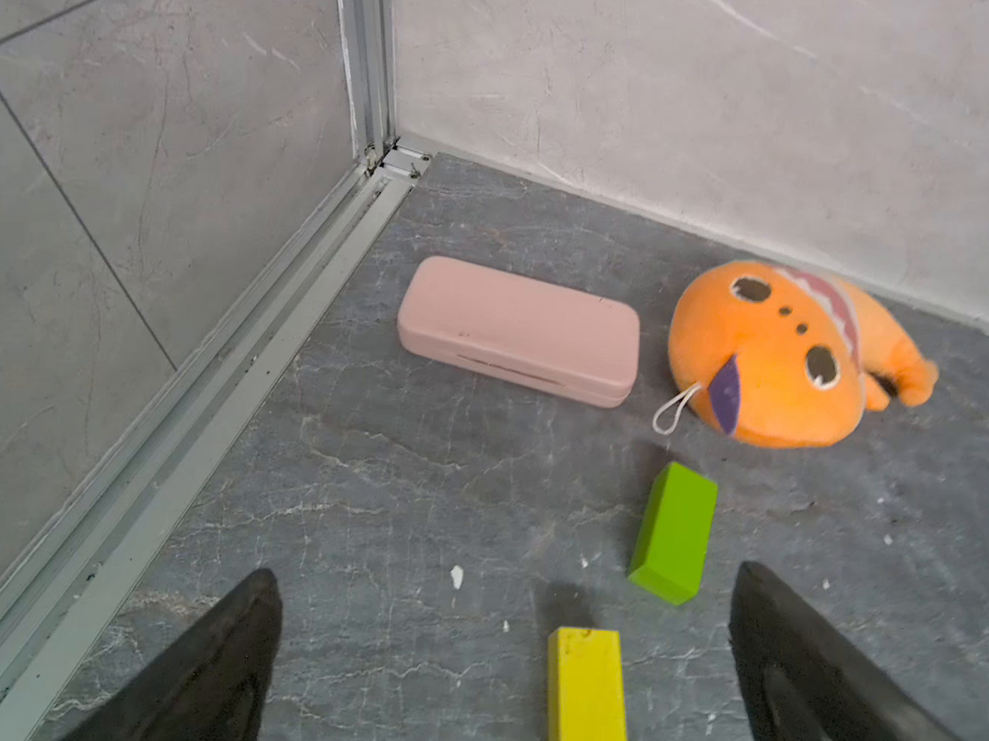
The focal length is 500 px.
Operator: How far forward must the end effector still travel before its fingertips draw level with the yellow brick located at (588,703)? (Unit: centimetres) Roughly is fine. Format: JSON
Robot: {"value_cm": 6}
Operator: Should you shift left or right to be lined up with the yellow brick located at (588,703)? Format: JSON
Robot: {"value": "right"}
